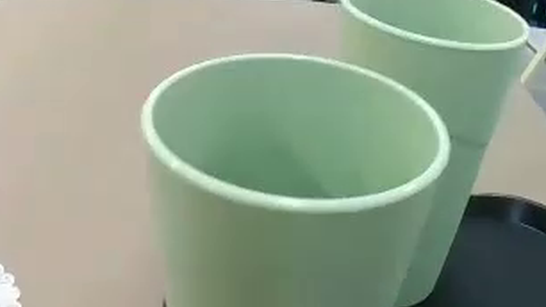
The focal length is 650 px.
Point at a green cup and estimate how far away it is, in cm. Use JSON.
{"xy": [298, 165], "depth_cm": 23.3}
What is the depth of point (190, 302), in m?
0.182
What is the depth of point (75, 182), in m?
0.417
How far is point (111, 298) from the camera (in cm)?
33.4
